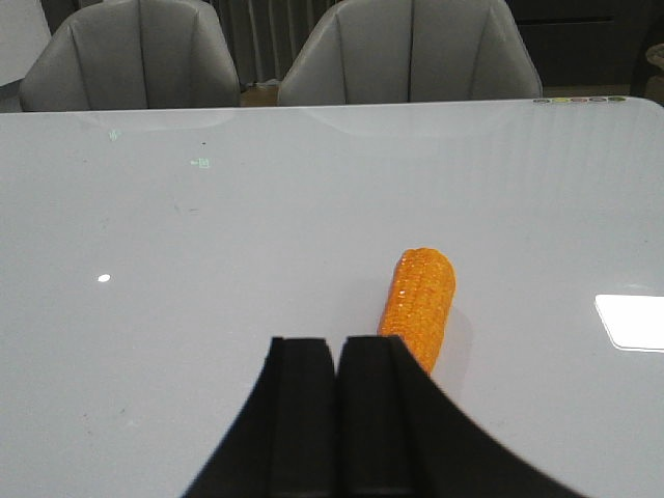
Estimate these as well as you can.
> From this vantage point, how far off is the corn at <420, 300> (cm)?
about 33.3cm
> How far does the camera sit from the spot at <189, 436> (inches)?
about 12.0in
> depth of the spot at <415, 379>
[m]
about 0.097m
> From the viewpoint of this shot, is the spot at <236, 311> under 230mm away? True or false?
false
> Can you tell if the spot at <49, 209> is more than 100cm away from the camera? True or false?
false
